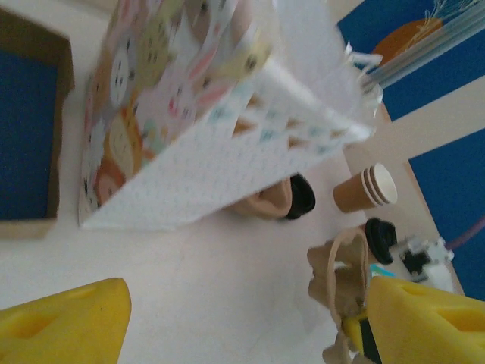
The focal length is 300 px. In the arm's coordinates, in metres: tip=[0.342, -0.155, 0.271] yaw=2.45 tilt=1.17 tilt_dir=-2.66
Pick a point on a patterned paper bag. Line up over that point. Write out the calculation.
Patterned paper bag: at (190, 129)
Spot straight below the gripper: (51, 342)
Offset right in the image ≈ 0.001 m
Offset up in the image ≈ 0.104 m
Image right, in the arm's axes = (cos(yaw), sin(yaw)) = (cos(2.45), sin(2.45)) = (-0.770, 0.638)
Image up, in the arm's axes = (-sin(yaw), cos(yaw)) = (-0.638, -0.770)
Move = offset right * image right + offset up * image up = 0.001 * (-0.770, 0.638) + 0.104 * (-0.638, -0.770) = (-0.067, -0.079) m
New position = tip + move = (0.342, -0.155) + (-0.067, -0.079) = (0.275, -0.234) m
Distance to move = sqrt((-0.067)^2 + (-0.079)^2) = 0.104 m
Lined up before the move (within 0.02 m)? 0.104 >= 0.02, so no
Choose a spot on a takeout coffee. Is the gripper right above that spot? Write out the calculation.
Takeout coffee: at (283, 200)
Spot straight below the gripper: (51, 342)
Offset right in the image ≈ 0.236 m
Offset up in the image ≈ 0.194 m
Image right, in the arm's axes = (cos(yaw), sin(yaw)) = (cos(2.45), sin(2.45)) = (-0.770, 0.638)
Image up, in the arm's axes = (-sin(yaw), cos(yaw)) = (-0.638, -0.770)
Move = offset right * image right + offset up * image up = 0.236 * (-0.770, 0.638) + 0.194 * (-0.638, -0.770) = (-0.305, 0.001) m
New position = tip + move = (0.342, -0.155) + (-0.305, 0.001) = (0.037, -0.154) m
Distance to move = sqrt((-0.305)^2 + 0.001^2) = 0.305 m
Lined up (within 0.02 m)? 0.305 >= 0.02, so no
